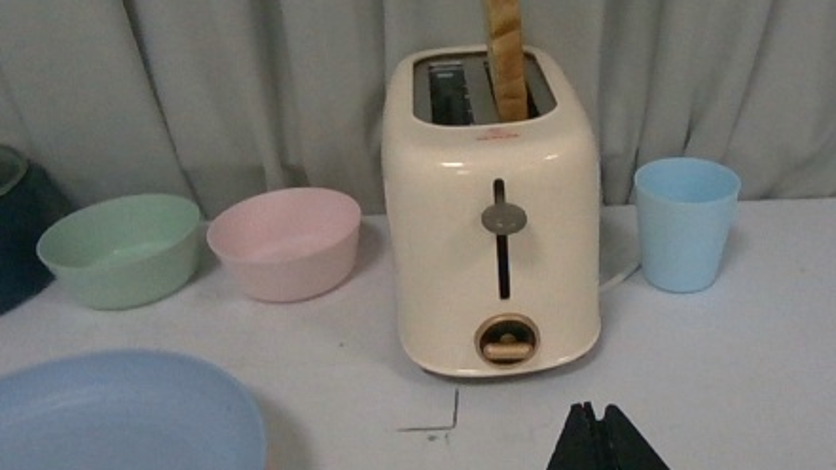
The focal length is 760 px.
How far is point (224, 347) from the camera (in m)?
0.528
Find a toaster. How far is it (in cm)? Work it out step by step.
Pixel: (491, 201)
Edges: (386, 218), (598, 201)
Apparent span = sqrt((598 - 386)^2 + (218 - 201)^2) = 213 px
Physical span ≈ 12.3 cm
Distance from the camera = focal length * physical span / apparent span = 760 * 12.3 / 213 = 43.9 cm
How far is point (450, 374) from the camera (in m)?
0.466
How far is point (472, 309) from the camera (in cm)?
44.2
